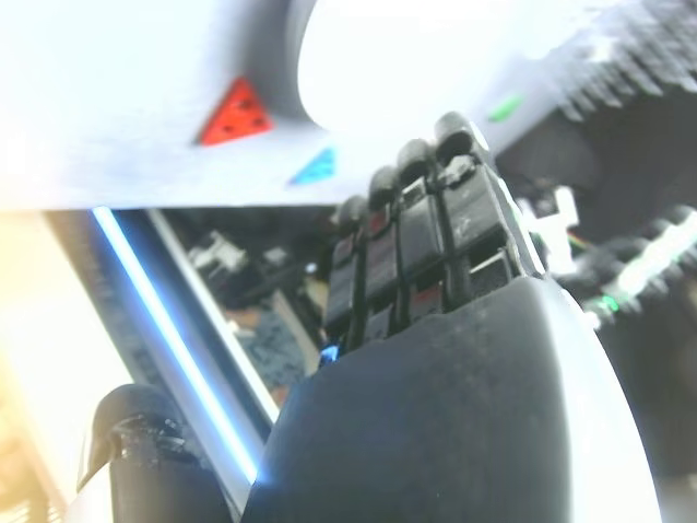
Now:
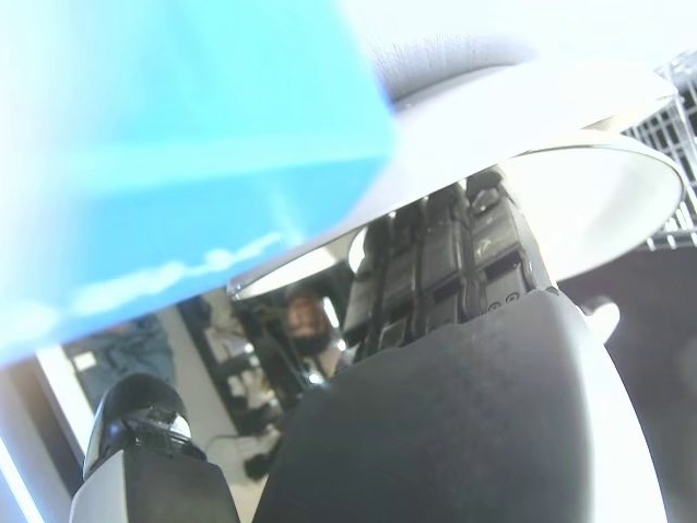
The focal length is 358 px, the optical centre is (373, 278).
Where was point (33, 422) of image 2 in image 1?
[201, 340]
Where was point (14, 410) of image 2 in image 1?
[188, 331]
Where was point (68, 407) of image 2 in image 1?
[223, 333]
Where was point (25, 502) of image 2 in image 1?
[203, 392]
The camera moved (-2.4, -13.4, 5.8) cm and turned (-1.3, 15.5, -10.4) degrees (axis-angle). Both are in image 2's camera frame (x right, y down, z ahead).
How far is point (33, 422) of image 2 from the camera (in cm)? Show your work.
Match in image 1: (201, 340)
Lens distortion: too large to triangulate
Depth by eye ≈ 37.3 cm
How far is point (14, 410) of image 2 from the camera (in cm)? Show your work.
Match in image 1: (188, 331)
Lens distortion: too large to triangulate
Depth by eye ≈ 36.2 cm
